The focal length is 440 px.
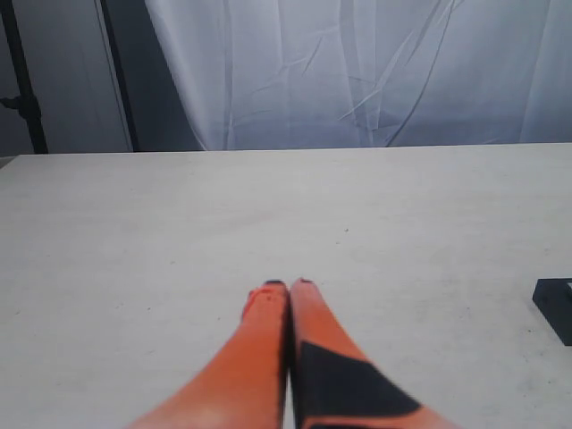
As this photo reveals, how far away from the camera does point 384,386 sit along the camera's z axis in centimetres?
7.0

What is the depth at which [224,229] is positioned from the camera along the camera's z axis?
1.668ft

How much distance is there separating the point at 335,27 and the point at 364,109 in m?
0.147

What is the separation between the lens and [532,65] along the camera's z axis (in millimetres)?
733

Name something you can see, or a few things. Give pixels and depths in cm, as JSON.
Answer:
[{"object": "black network box", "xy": [556, 309], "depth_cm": 36.4}]

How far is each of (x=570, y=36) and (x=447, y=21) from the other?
20.0cm

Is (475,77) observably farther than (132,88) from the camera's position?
No

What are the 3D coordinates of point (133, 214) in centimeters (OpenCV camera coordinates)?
(-18.7, 2.4, 54.7)

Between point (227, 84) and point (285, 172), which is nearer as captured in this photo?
point (285, 172)

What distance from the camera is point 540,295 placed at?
14.71 inches

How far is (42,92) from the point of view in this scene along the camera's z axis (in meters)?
1.075

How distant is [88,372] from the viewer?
0.344 meters

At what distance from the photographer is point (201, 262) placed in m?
0.457

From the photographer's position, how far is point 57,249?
486mm

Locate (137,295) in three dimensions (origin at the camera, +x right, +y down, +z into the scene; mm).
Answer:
(-139, 95, 417)

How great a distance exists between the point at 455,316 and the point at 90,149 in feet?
3.388

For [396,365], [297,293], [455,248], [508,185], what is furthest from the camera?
[508,185]

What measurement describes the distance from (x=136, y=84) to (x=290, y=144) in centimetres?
52.2
